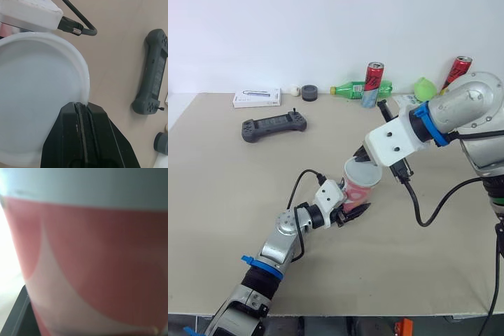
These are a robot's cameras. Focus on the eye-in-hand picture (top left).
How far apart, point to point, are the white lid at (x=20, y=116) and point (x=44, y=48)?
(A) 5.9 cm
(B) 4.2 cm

B

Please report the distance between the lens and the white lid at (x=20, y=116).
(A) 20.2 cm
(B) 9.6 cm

B

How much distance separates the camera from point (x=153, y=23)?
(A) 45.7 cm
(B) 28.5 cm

A

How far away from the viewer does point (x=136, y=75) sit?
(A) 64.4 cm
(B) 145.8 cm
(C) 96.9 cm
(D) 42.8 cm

D

